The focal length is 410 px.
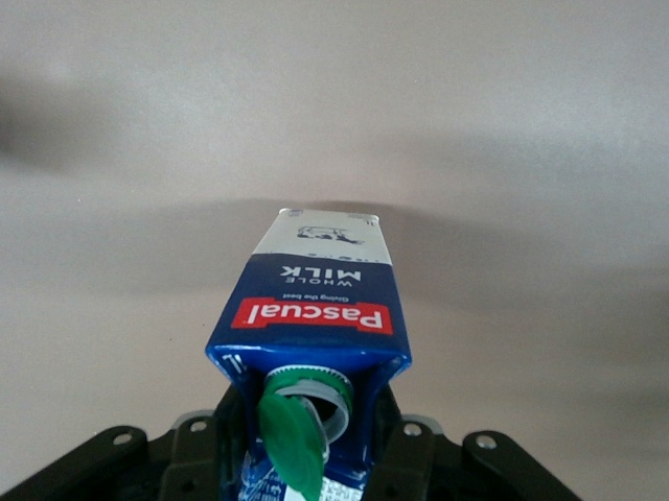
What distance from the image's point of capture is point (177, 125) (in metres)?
0.353

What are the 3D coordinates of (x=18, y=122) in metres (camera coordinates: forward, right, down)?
(0.351, -0.279, -0.116)

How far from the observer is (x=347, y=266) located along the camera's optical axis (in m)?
0.189

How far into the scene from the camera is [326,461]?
0.135 metres

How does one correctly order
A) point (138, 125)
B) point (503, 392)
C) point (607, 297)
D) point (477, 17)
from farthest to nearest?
point (503, 392)
point (607, 297)
point (138, 125)
point (477, 17)

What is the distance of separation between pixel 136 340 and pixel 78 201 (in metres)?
0.147

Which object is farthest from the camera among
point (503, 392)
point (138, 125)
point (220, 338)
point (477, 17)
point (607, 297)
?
point (503, 392)

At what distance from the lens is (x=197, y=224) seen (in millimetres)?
378

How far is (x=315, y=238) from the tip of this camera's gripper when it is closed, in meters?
0.094

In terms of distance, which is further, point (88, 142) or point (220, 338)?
point (88, 142)

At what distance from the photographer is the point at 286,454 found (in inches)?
4.74

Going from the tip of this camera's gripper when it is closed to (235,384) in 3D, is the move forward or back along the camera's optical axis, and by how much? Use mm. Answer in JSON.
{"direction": "back", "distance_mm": 29}

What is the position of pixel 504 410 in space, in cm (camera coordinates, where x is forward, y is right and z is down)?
(43.5, 18.0, 16.8)

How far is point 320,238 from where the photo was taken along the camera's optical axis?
0.225 m

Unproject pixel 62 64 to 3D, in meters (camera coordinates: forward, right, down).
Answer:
(0.339, -0.232, -0.161)

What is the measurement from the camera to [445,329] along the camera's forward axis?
0.408 m

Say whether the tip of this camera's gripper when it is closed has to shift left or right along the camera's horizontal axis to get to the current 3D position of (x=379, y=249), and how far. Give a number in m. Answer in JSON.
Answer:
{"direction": "right", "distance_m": 0.033}

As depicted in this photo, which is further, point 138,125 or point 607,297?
point 607,297

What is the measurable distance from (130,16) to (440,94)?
0.871ft

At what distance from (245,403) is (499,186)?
12.36 inches

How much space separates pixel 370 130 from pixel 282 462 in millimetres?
293

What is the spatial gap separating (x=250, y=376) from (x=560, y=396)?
414 millimetres

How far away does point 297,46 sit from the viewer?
33.6cm

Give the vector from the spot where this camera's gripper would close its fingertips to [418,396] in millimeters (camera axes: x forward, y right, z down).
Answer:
(265, 96, 88)

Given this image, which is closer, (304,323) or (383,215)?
(304,323)

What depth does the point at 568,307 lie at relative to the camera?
0.401 m

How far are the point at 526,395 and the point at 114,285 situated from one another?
17.25 inches
